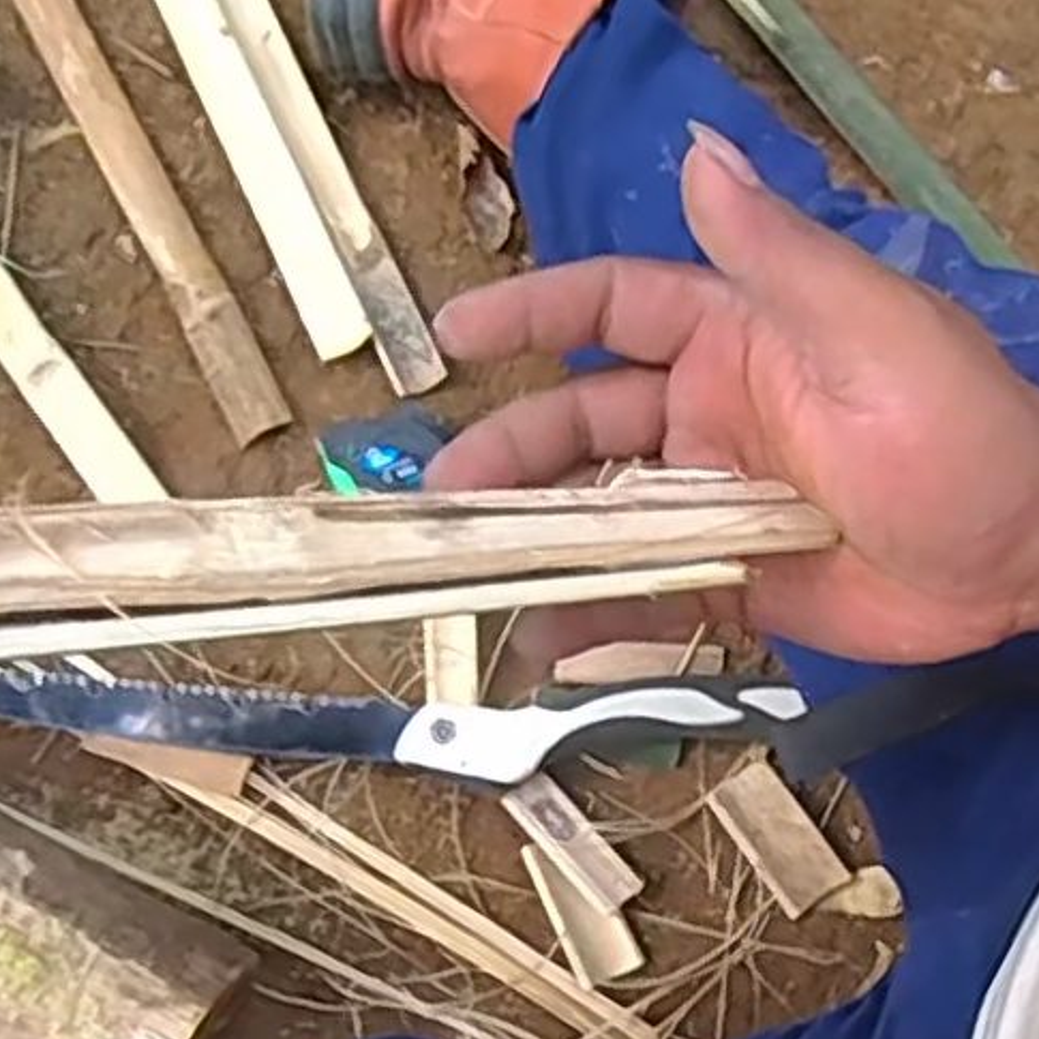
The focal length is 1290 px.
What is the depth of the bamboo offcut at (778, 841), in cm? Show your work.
Opposite edges: (729, 774), (825, 903)
True size ≈ 9.2 cm
Size in the image = √((825 - 729)² + (903 - 774)²) = 161 px
Distance from the camera = focal length × true size / size in the image = 1290 × 9.2 / 161 = 73.7 cm
